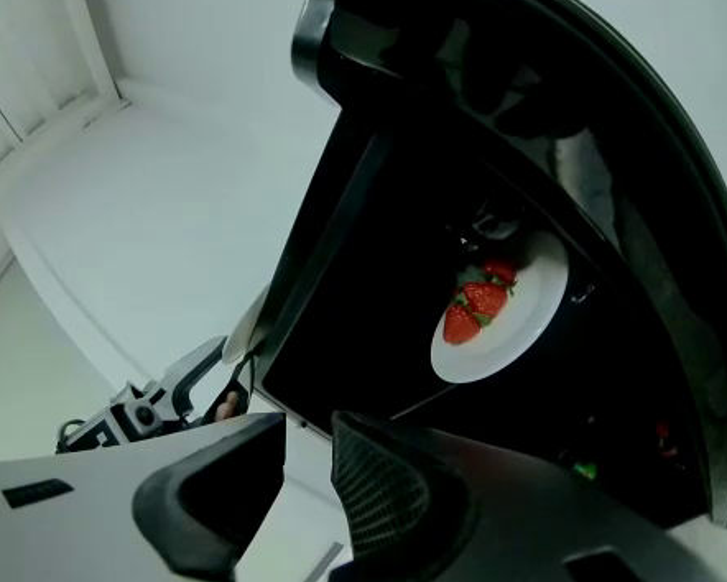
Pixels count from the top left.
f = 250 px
the camera and the spot at pixel (x=194, y=275) more than 100 centimetres apart? no
Who is nearer to the camera, the spot at pixel (x=520, y=277) or the spot at pixel (x=99, y=234)? the spot at pixel (x=520, y=277)
Depth reading at the spot at pixel (x=532, y=331)? roughly 14.9 centimetres
